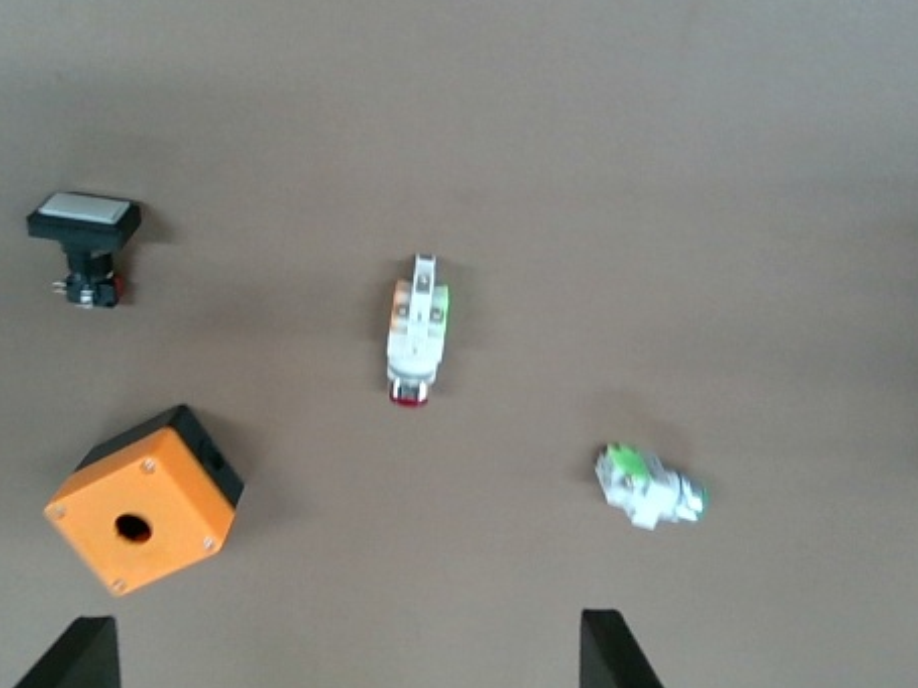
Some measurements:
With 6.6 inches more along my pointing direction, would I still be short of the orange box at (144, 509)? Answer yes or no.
Yes
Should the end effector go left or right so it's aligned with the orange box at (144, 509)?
Left
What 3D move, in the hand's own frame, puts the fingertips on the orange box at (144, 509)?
Left by 5.4 inches / down by 2.3 inches / forward by 10.6 inches
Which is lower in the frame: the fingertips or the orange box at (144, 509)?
The fingertips
